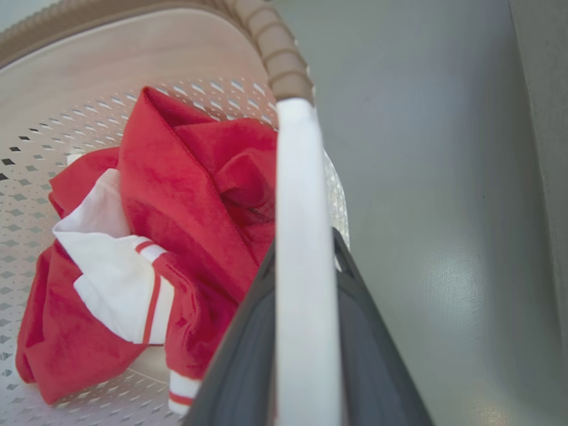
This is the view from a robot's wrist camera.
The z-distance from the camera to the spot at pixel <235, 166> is 17 cm.
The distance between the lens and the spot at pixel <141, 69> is 16 cm.
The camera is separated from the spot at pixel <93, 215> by 19 cm.
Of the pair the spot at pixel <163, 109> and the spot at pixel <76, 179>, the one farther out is the spot at pixel <76, 179>.
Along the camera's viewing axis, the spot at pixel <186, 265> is 15 cm out.
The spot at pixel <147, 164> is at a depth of 17 cm.
